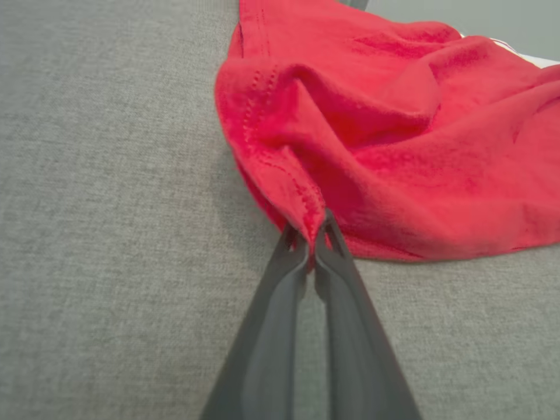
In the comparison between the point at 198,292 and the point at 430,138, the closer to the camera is the point at 198,292.
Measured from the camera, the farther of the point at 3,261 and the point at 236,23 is the point at 236,23.
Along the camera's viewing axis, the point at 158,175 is 4.7 inches out.
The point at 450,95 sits 7.8 inches from the camera.
